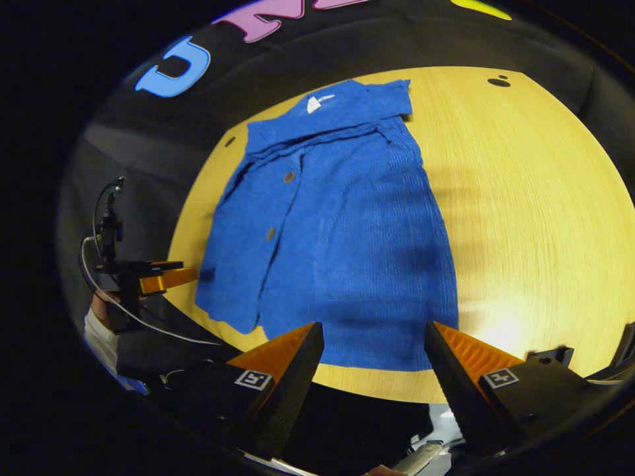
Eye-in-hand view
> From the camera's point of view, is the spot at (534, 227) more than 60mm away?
Yes
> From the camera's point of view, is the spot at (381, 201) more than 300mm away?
No
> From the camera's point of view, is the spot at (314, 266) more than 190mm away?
Yes
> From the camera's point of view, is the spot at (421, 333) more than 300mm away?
No
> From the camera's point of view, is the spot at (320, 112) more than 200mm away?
Yes
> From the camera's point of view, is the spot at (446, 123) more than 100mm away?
Yes
